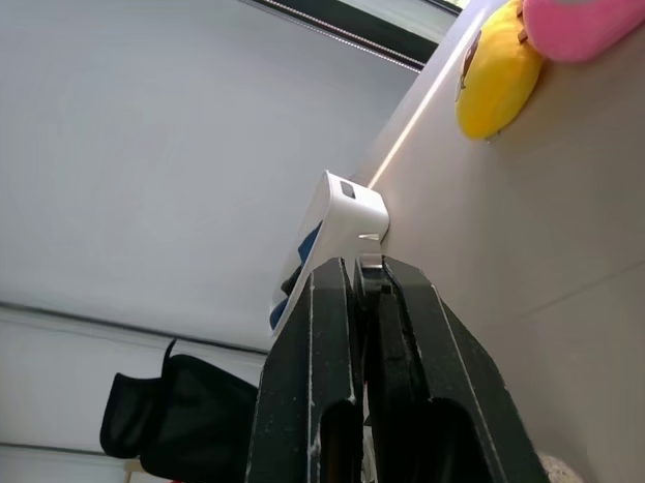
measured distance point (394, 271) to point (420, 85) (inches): 22.1
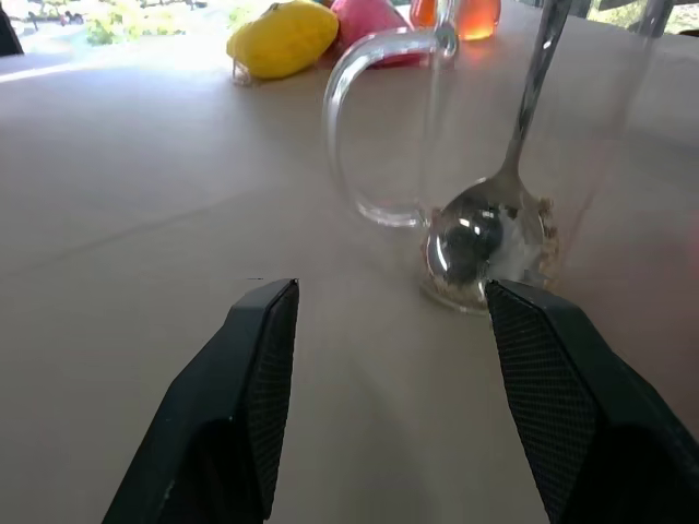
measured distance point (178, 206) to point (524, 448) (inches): 7.9
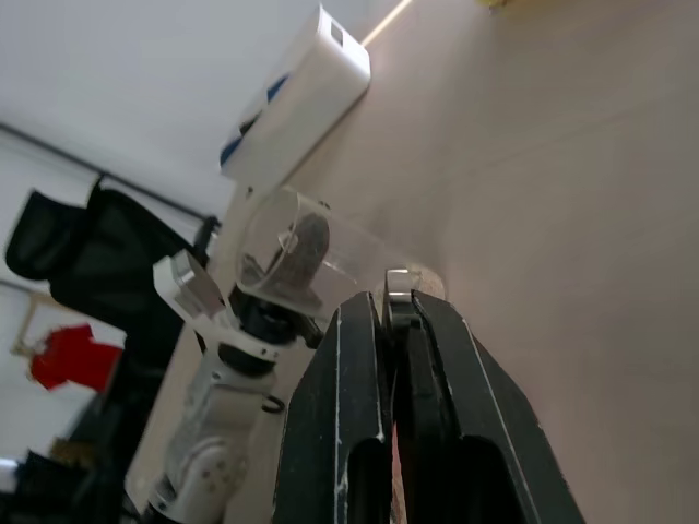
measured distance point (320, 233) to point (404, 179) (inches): 6.7
